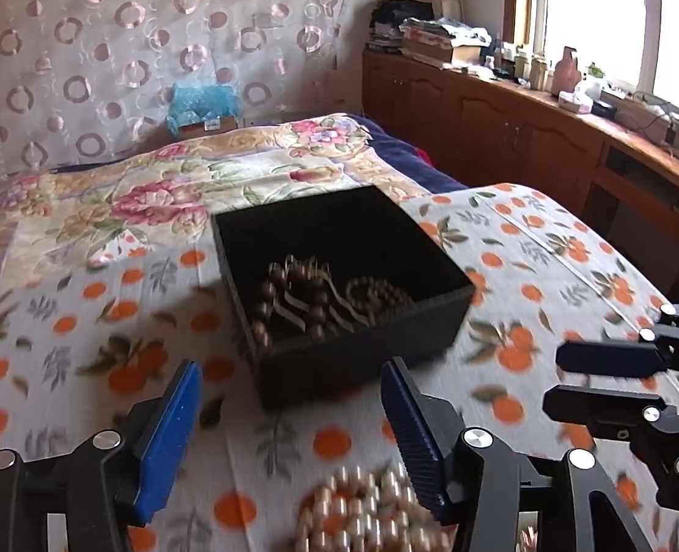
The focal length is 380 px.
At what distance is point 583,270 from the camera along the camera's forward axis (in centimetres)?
31.5

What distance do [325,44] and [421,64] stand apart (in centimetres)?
58.4

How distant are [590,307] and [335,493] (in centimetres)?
26.2

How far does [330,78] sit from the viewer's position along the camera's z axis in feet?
6.454

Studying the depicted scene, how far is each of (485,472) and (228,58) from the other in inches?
82.86

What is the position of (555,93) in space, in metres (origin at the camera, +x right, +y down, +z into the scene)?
(0.948, -0.758, 1.278)

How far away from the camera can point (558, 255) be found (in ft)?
1.086

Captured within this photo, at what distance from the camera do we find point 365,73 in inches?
80.08

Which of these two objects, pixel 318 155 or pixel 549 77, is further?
pixel 549 77

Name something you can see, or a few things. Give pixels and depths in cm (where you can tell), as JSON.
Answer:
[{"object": "silver hair comb", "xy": [332, 307], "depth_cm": 25.3}, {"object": "floral quilt", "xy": [170, 185], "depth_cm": 101.2}, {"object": "brown wooden bead bracelet", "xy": [268, 301]}, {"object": "black open box", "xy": [415, 329], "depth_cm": 19.6}]

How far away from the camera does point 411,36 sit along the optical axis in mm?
1593

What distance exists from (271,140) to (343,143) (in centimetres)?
25.5

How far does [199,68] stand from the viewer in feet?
5.450

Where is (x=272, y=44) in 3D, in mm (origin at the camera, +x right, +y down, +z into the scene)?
(-327, -1243, 1724)

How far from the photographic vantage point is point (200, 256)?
297 mm

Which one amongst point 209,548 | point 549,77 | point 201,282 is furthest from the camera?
point 549,77

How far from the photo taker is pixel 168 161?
112.2 cm

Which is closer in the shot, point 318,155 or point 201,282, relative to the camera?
point 201,282
